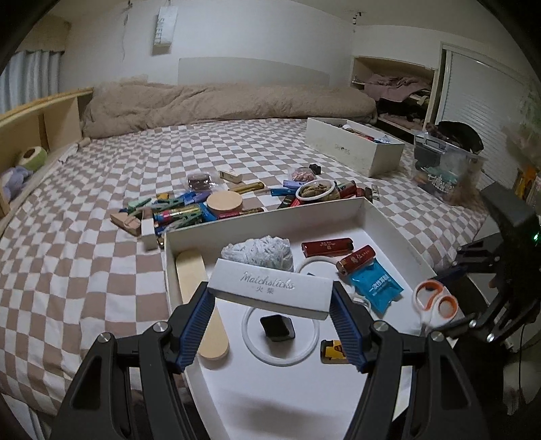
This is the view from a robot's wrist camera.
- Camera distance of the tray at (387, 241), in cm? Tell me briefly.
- The distance between the lens and the tray at (387, 241) is 29.8 centimeters.
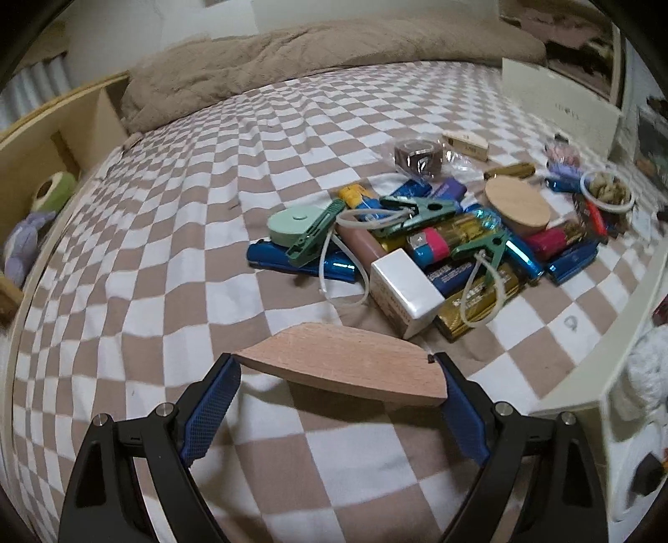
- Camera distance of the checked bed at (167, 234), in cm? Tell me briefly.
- The distance between the lens and the checked bed at (167, 234) is 21.9 centimeters.
